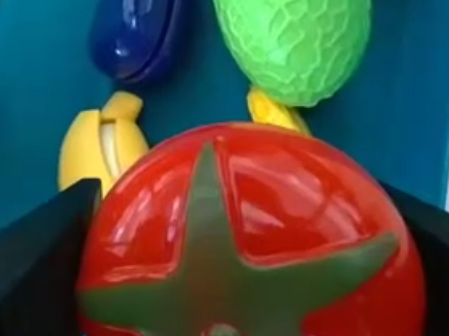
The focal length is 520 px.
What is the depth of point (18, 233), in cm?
7.9
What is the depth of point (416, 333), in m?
0.073
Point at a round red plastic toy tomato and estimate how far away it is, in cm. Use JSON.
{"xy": [250, 285], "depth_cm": 7.0}
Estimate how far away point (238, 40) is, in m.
0.170
